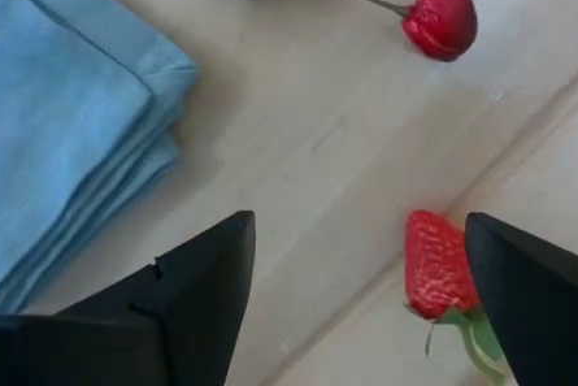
The planar move that aligns the end effector with the strawberry at (434, 263) is 24mm right and 19mm down.
To aim the arm at the folded cloth at (14, 113), jog it 108mm left and 23mm up.
The strawberry at (434, 263) has a depth from the camera of 128mm.
The approach-axis offset between the TCP and the folded cloth at (14, 113) is 32mm.
